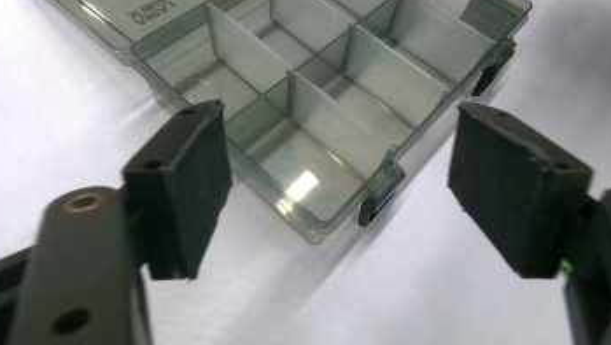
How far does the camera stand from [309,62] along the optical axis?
0.629 ft

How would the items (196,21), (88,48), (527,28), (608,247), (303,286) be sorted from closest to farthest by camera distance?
(608,247) → (303,286) → (196,21) → (88,48) → (527,28)

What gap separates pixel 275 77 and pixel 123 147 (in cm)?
9.0

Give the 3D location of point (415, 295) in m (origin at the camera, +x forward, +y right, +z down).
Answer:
(0.184, 0.054, 0.060)

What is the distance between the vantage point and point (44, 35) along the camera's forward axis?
0.235 metres

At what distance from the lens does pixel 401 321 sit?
0.179 metres

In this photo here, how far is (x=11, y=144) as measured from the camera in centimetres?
20.2

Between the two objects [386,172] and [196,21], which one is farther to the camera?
[196,21]

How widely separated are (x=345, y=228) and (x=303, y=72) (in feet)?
0.273

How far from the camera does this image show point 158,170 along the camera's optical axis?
0.075 meters

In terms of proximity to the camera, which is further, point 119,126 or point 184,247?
point 119,126

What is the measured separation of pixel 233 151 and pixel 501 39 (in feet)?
0.522

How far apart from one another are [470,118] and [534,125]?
0.561ft

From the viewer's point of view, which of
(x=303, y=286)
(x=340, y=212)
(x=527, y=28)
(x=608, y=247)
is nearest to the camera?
(x=608, y=247)

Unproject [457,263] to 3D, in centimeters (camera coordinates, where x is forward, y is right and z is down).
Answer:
(19.3, 7.8, 4.7)

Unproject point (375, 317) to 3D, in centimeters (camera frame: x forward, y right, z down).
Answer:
(17.9, 3.3, 6.8)

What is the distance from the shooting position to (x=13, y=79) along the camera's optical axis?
0.720 ft

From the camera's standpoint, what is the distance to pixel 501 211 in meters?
0.089

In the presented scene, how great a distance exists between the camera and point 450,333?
0.178 metres

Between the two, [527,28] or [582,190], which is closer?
[582,190]

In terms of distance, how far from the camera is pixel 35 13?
242 millimetres

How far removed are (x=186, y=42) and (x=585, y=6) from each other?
1.017 feet

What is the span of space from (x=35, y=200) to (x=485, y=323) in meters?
0.227
